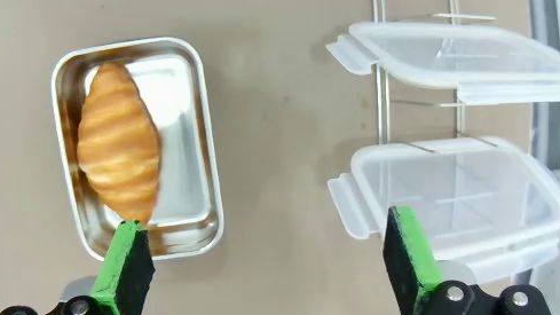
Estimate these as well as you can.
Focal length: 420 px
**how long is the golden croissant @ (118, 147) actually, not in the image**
12.7 cm.

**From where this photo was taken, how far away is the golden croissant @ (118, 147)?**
33.2 cm.

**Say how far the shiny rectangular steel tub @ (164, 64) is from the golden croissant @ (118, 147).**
9.0 cm.

